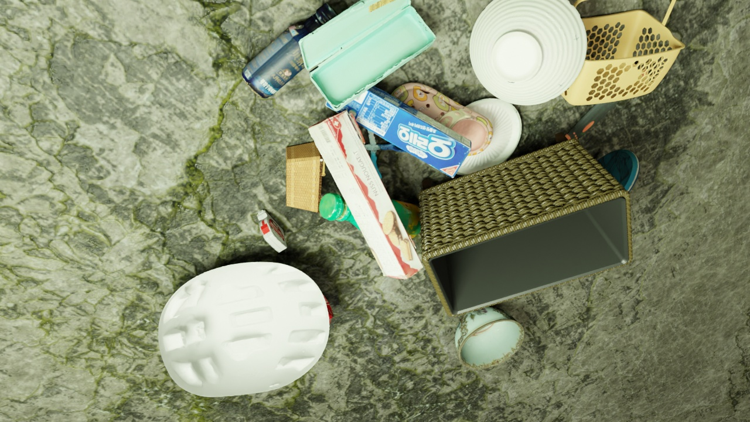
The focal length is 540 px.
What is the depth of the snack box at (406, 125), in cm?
82.3
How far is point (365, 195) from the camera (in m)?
0.812
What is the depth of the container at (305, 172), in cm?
89.1
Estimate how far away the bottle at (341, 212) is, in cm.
93.5
